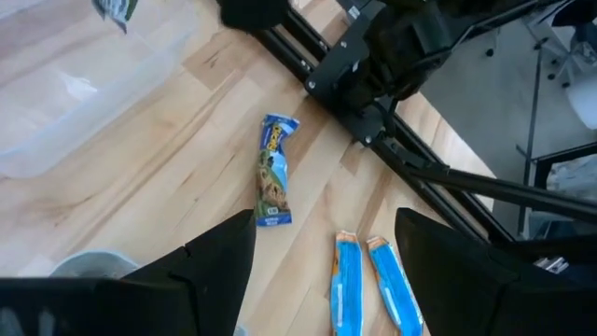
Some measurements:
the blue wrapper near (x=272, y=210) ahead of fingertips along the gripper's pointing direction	185 millimeters
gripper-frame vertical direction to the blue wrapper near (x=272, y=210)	down
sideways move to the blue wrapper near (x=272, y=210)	40 millimeters left
